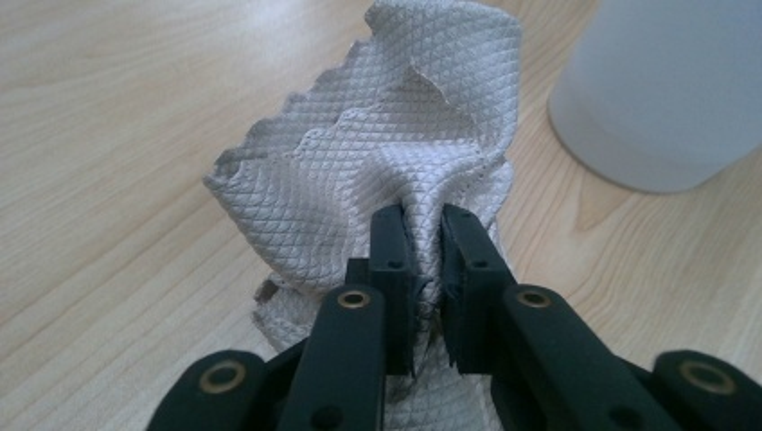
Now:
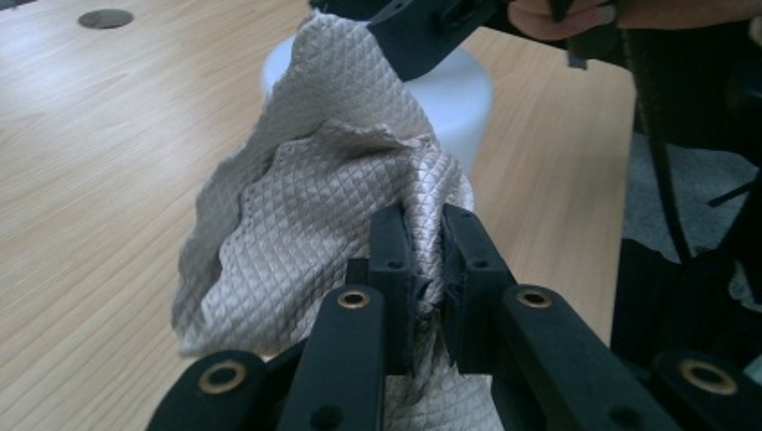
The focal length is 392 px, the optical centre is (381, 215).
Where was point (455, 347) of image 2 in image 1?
on the gripper
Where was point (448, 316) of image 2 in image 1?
on the gripper
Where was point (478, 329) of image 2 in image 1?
on the gripper
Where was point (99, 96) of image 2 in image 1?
out of view
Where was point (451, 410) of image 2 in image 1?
moved
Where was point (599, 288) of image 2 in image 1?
out of view
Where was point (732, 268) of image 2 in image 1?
out of view
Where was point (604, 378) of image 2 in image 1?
on the gripper
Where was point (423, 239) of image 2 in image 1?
moved
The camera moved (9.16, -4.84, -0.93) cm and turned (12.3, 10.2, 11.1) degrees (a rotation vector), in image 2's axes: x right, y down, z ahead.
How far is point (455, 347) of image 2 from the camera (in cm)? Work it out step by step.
Match in image 1: it moves with the camera, so can't triangulate
Depth ≈ 8.0 cm
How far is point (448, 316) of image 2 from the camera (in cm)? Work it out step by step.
Match in image 1: it moves with the camera, so can't triangulate
Depth ≈ 8.5 cm
